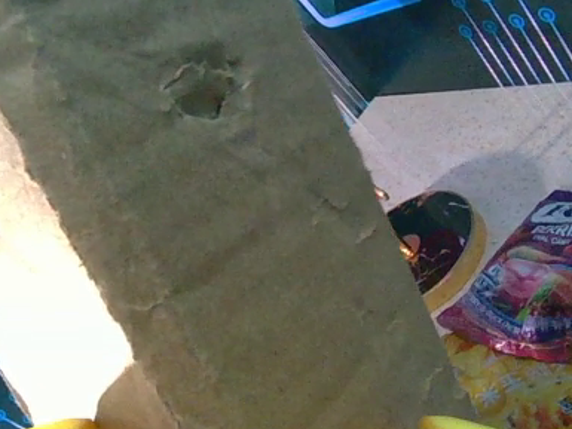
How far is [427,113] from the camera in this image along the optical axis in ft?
2.623

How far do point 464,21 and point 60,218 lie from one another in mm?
675

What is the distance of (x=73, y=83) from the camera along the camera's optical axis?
0.234 ft

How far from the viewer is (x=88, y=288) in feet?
0.240

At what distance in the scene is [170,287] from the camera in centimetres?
7.3

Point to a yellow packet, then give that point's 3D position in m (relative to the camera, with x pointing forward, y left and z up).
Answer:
[543,389], at (0.395, -0.171, -0.117)

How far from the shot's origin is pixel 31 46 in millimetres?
70

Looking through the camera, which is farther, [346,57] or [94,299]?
[346,57]

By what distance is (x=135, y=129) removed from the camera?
75mm

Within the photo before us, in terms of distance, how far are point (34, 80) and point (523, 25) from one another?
2.079 ft

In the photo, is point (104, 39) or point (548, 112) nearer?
point (104, 39)

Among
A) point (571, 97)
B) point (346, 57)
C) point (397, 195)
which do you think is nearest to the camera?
point (571, 97)

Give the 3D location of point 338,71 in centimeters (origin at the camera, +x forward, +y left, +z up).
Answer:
(95.5, -8.3, 23.0)

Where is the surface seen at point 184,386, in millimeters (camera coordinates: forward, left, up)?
(73, 13, -22)

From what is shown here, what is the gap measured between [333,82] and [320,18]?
12.0 centimetres

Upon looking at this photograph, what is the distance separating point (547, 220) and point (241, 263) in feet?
1.482

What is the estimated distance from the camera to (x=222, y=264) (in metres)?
0.079

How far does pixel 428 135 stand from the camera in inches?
29.87

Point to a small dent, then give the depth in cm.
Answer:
[201, 92], 8.4 cm
